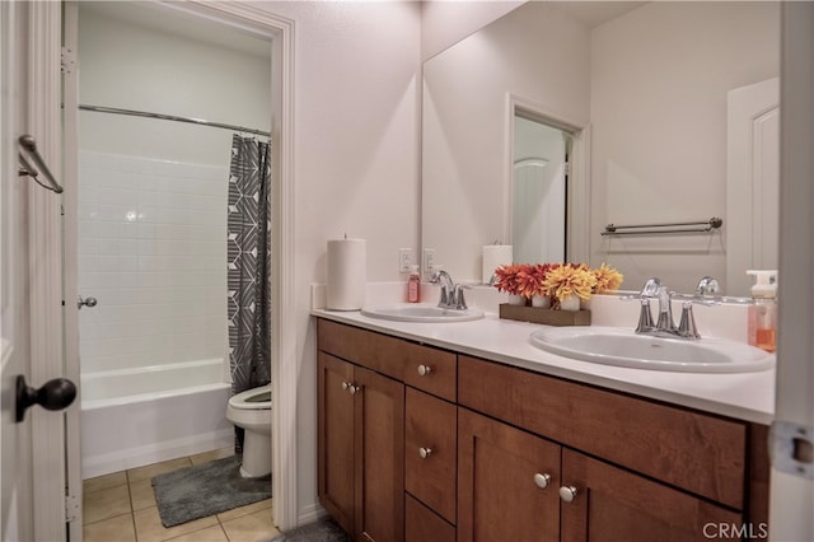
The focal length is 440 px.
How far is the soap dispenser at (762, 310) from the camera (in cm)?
101.4
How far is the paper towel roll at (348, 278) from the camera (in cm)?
175.7
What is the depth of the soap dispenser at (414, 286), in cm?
206.4
